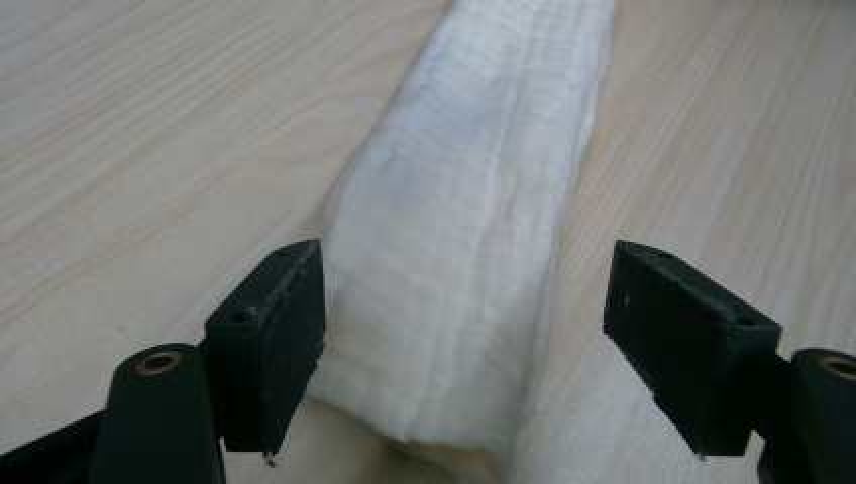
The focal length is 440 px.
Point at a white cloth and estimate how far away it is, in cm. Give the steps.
Position in the image: (451, 200)
Opposite edges: (334, 194), (555, 242)
Size in pixels = √((555 − 334)² + (242 − 194)²) = 226 px
True size ≈ 8.0 cm
Depth = focal length × true size ÷ size in pixels = 440 × 8.0 ÷ 226 = 15.6 cm
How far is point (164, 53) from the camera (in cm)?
17.7
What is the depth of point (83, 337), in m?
0.13
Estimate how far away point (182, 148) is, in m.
0.16
